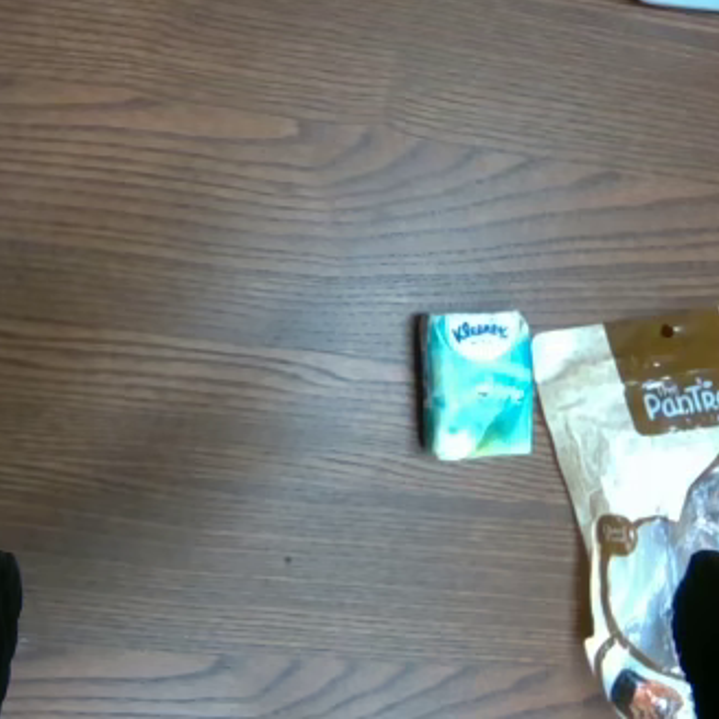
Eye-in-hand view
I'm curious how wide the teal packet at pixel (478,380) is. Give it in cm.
Looks like 5.5 centimeters.
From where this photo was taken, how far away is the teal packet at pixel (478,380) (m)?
Roughly 0.355 meters from the viewpoint.
